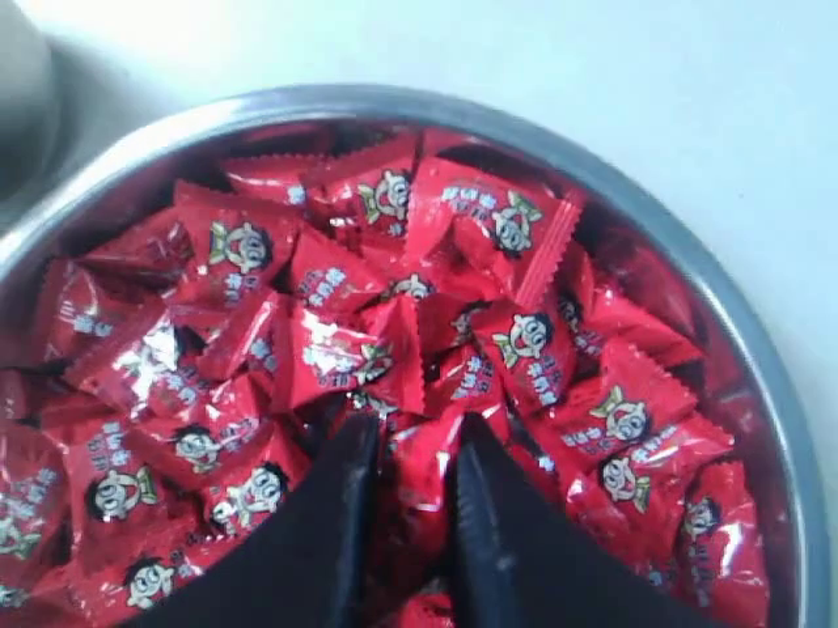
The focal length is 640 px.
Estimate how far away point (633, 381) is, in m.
0.170
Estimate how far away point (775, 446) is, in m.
0.155
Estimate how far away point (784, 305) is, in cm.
18.9
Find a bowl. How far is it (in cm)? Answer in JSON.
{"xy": [676, 278], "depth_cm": 16.0}
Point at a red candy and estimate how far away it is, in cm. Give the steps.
Pixel: (726, 576)
Edges: (682, 553), (761, 542)
Size in pixels = √((761 - 682)² + (553 - 542)²) = 80 px
Actual size ≈ 1.9 cm
Distance from the camera = focal length · actual size / size in pixels = 640 · 1.9 / 80 = 15.2 cm
